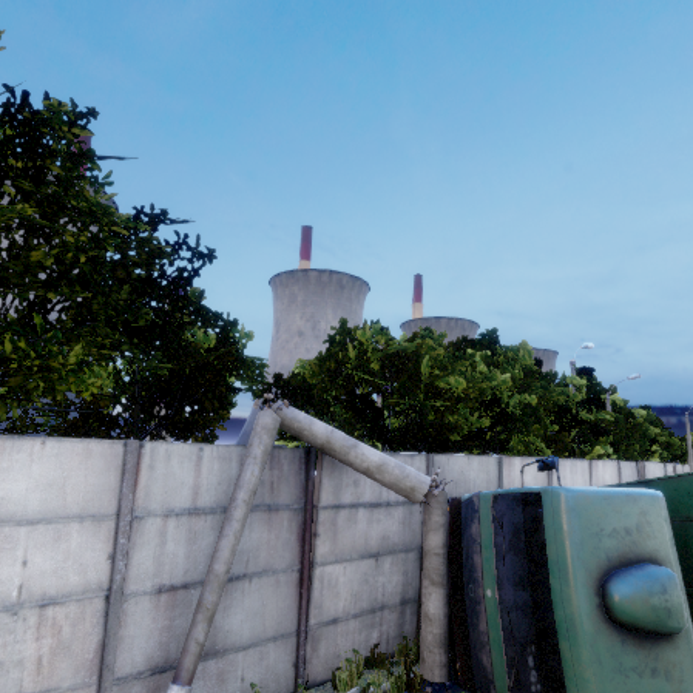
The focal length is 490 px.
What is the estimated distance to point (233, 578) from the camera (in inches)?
281

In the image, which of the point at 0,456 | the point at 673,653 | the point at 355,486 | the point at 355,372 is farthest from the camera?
the point at 355,372

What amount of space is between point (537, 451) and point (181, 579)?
1191 centimetres

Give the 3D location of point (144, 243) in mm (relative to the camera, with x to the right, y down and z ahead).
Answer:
(-3749, -1891, 9367)

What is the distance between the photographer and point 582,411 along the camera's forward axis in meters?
22.8

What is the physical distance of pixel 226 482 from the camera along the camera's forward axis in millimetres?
7252

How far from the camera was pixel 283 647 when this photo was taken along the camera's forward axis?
751cm

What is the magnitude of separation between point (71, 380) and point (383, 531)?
19.3ft

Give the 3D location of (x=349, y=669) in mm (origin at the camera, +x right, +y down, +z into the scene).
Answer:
(61, 5148, 7736)

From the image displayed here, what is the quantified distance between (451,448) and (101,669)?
10164 millimetres

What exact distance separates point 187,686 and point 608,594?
5318mm

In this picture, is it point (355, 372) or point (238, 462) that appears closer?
point (238, 462)

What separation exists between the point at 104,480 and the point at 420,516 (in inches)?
235

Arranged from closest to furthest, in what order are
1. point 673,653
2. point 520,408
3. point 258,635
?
point 673,653, point 258,635, point 520,408

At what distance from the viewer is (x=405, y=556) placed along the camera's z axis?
30.8ft

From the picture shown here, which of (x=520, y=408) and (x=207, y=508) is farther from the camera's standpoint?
(x=520, y=408)

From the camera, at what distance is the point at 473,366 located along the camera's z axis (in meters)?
18.1

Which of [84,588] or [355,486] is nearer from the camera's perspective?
[84,588]

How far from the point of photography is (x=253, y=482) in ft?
23.5

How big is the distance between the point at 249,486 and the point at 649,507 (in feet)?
18.4

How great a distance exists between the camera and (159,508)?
21.6ft

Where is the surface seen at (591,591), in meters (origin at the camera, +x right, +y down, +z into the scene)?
(3.12, 3.14, 6.11)

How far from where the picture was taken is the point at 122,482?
21.0 feet
